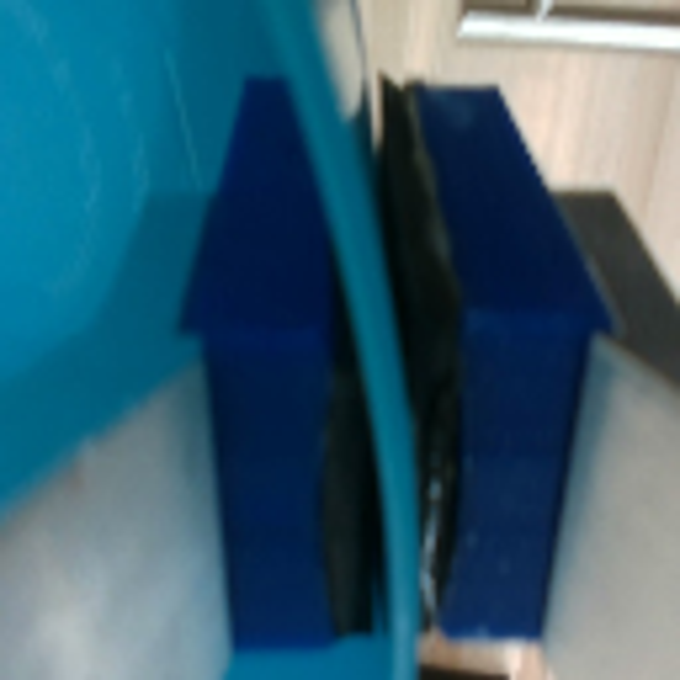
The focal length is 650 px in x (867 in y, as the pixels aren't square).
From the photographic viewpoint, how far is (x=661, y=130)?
0.581m

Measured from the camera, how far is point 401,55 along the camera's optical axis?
0.576m

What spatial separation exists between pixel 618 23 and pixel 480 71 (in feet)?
0.382

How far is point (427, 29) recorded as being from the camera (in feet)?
1.865

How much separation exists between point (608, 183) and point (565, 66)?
0.089 meters

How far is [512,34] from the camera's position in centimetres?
56.6

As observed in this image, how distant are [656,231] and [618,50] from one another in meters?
0.128

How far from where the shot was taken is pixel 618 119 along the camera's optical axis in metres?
0.580

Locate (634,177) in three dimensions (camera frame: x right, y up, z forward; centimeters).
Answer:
(26.3, 10.8, 59.3)

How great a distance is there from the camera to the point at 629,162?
590 mm

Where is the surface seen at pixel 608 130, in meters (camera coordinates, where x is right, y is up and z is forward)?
(0.236, 0.138, 0.583)

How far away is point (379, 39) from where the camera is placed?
0.573 meters

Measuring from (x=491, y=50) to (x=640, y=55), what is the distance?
0.126 m

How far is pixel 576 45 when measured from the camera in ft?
1.849

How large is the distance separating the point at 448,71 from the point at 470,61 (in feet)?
0.062

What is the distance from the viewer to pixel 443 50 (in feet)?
1.877

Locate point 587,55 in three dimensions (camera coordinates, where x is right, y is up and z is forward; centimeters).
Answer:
(21.1, 18.2, 56.8)
